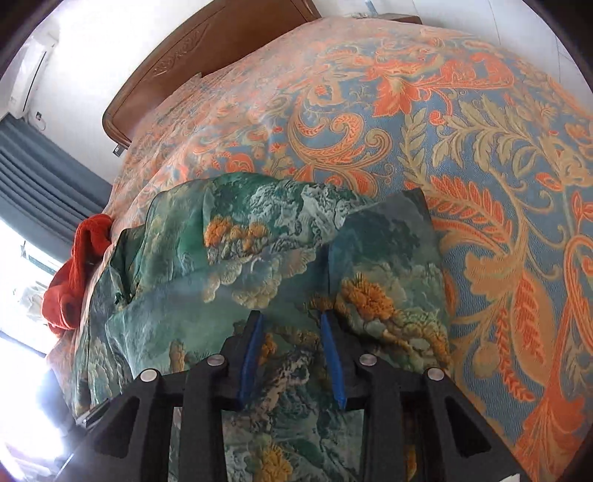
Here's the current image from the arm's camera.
Q1. Depth-wise, which is further back, the surface at (230, 406) or the surface at (184, 257)?
A1. My answer is the surface at (184, 257).

Q2. Depth-wise, which is further back, the surface at (155, 104) or the surface at (308, 446)?
A2. My answer is the surface at (155, 104).

Q3. Depth-wise, which is further back, the surface at (317, 395) or the surface at (249, 206)?
A3. My answer is the surface at (249, 206).

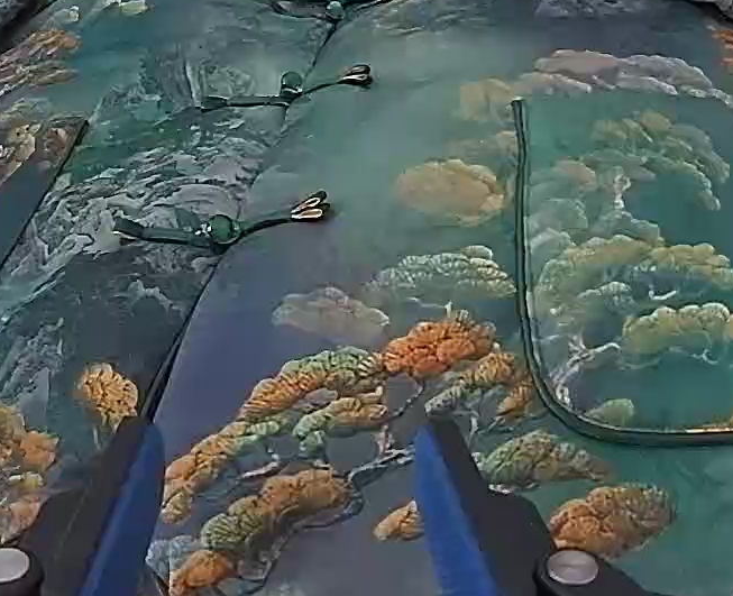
Q4. Depth-wise, which is further back, the surface at (442, 478) or the surface at (511, 572)?
A4. My answer is the surface at (442, 478).

Q5. Depth-wise, which is further back, the surface at (84, 520) or the surface at (387, 305)?
A5. My answer is the surface at (387, 305).

Q6. Depth-wise, which is further back, the surface at (630, 477) or the surface at (397, 386)?
A6. My answer is the surface at (397, 386).

